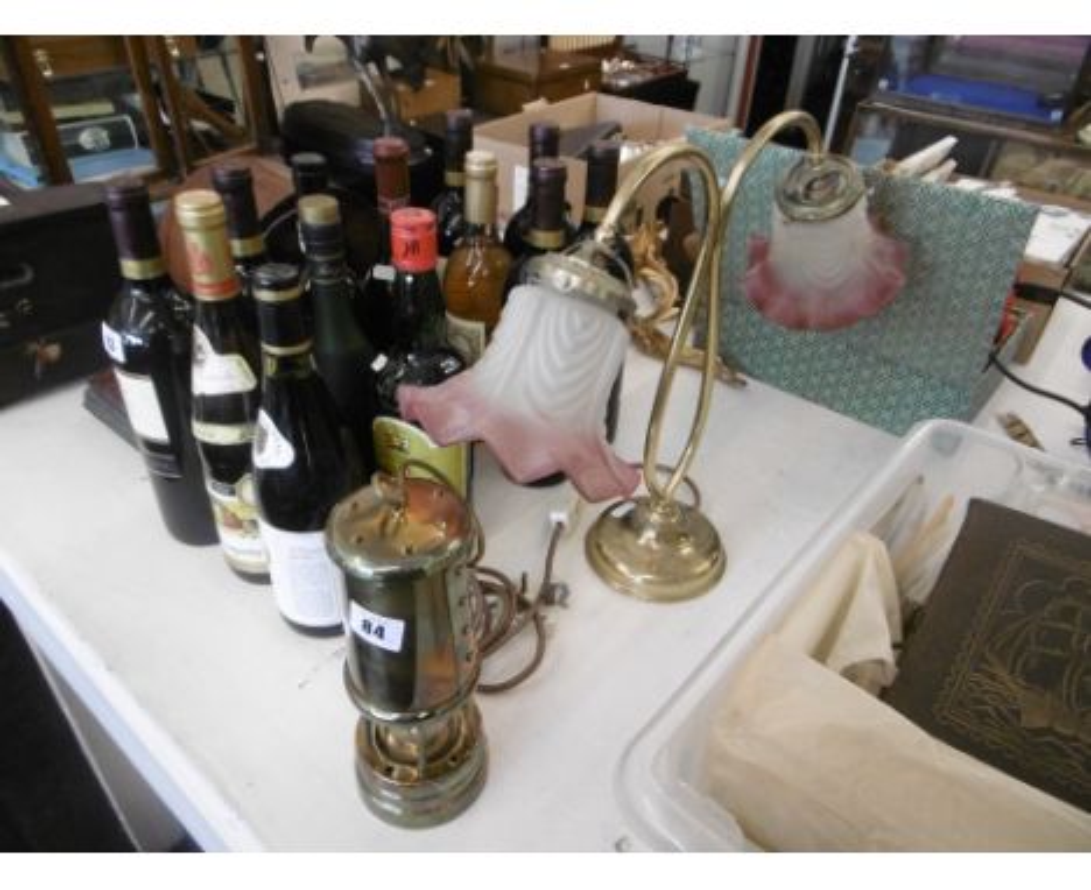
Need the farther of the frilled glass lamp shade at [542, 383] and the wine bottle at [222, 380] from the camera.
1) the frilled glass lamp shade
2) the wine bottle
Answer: 2
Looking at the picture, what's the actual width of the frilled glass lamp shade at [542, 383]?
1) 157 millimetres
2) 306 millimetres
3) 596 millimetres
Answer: 1
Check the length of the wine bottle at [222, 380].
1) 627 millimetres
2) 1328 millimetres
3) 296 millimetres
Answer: 3
